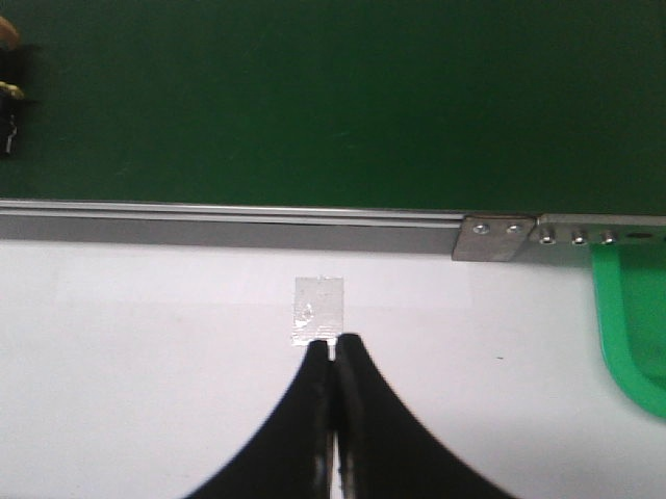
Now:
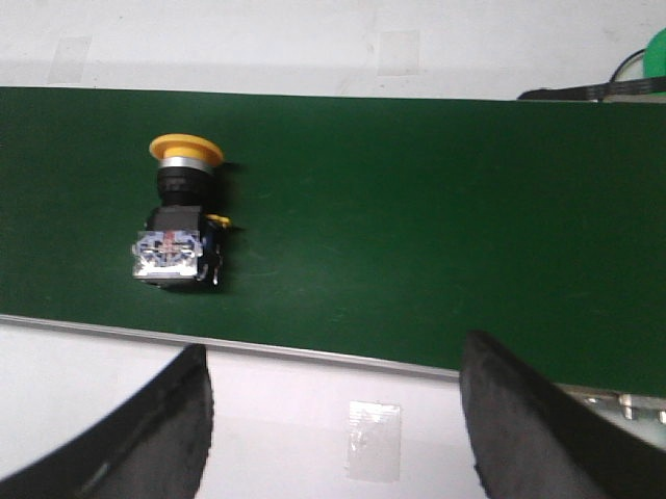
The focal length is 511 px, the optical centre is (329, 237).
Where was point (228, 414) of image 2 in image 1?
[174, 300]
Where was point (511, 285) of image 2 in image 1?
[436, 130]
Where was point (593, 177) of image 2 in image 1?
[509, 31]
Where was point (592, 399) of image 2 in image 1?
[514, 226]
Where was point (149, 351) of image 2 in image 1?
[91, 249]
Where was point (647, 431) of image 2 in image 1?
[573, 280]
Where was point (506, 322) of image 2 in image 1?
[432, 163]
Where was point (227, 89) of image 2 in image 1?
out of view
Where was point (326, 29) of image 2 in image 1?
out of view
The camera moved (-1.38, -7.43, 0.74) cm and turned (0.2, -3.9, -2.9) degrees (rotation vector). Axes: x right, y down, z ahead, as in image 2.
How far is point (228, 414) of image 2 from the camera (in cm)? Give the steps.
Match in image 1: (174, 300)
Lens distortion: small
Without the rotation = (174, 300) rotated by (-0.2, 3.9, 2.9) degrees = (208, 294)
Parallax in y = 294 - 414 = -120 px
Pixels from centre = 294 - 237 = 57 px
Depth = (focal length × move down - pixels from centre × move ahead) / parallax = (511 × (-7.43) - 57 × 0.74) / (-120) = (-3796.73 - 42.18) / (-120) = -3838.91 / (-120) = 32.0 cm
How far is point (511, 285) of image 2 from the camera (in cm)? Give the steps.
Match in image 1: (436, 130)
Lens distortion: small
Without the rotation = (436, 130) rotated by (-0.2, 3.9, 2.9) degrees = (478, 137)
Parallax in y = 137 - 285 = -148 px
Pixels from centre = 137 - 237 = -100 px
Depth = (focal length × move down - pixels from centre × move ahead) / parallax = (511 × (-7.43) - (-100) × 0.74) / (-148) = (-3796.73 - (-74)) / (-148) = -3722.73 / (-148) = 25.2 cm
